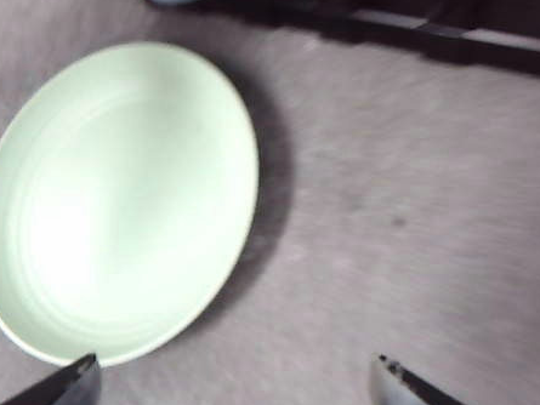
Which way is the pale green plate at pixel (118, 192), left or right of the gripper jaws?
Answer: left
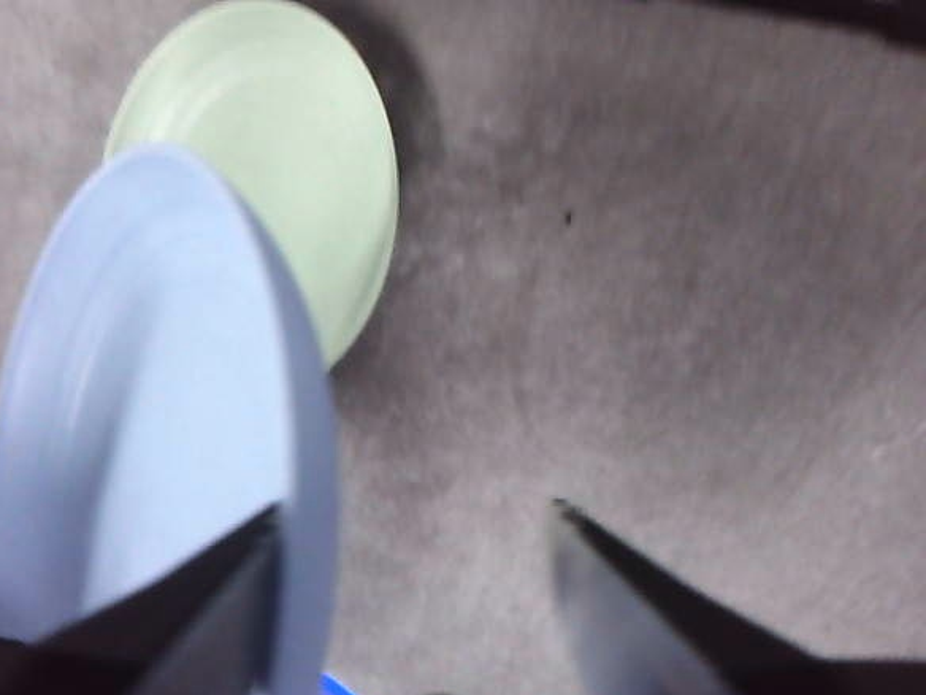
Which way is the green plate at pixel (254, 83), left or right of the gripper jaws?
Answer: left
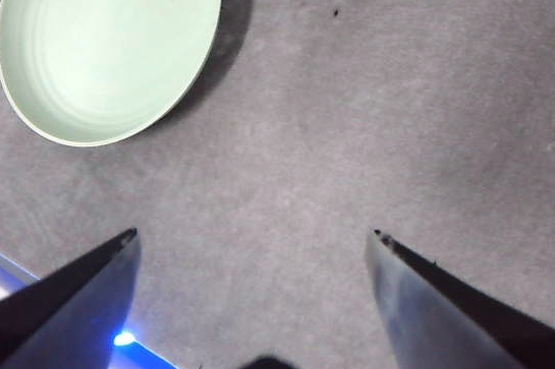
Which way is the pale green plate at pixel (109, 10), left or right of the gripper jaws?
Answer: left
